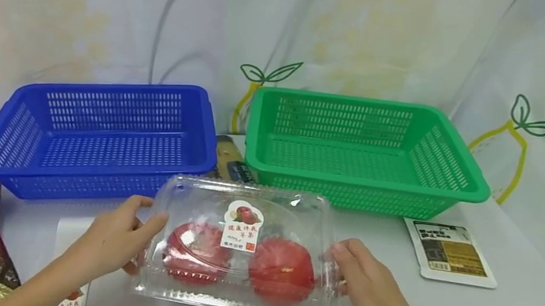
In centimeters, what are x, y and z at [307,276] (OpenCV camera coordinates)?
(3.4, 14.0, 39.9)

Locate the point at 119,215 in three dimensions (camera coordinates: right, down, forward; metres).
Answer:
(-0.162, 0.074, 0.381)

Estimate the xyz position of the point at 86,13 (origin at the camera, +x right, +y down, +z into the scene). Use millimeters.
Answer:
(-303, -256, 579)

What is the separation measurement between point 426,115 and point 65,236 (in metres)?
0.620

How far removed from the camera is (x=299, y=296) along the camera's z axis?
1.333ft

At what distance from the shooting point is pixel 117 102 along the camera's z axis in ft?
2.164

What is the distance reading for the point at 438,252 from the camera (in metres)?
0.566

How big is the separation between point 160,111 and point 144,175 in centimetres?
15.0

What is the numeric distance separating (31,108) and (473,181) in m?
0.715

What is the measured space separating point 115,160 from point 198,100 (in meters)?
0.190

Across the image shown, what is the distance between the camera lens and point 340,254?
0.398 m

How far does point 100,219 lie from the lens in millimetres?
372

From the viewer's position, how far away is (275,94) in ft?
2.338

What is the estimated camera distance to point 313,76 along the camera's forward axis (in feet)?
2.335

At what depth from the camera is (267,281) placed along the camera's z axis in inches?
15.69

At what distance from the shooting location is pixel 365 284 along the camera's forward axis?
14.98 inches
